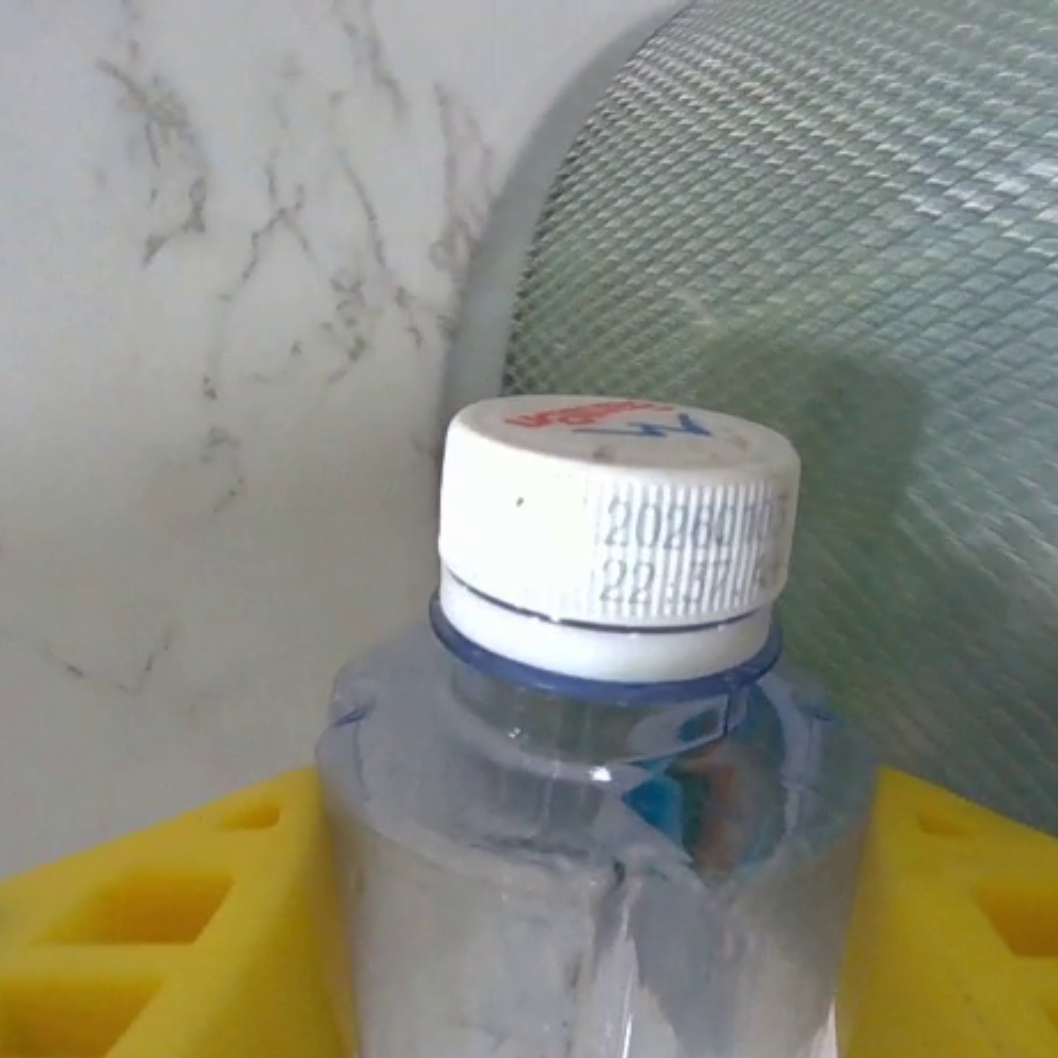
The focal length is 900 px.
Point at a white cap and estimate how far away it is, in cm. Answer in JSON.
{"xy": [597, 515], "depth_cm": 7.1}
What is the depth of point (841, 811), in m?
0.08
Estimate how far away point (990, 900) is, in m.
0.07
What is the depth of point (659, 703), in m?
0.07
